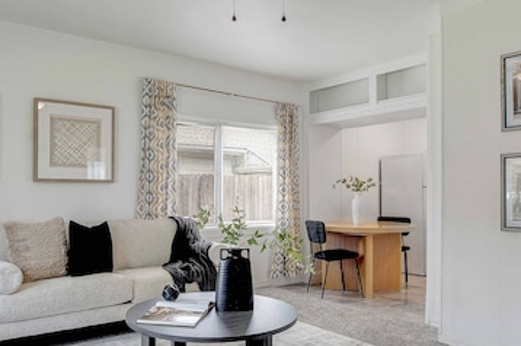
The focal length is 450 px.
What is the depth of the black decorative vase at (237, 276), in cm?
264.3
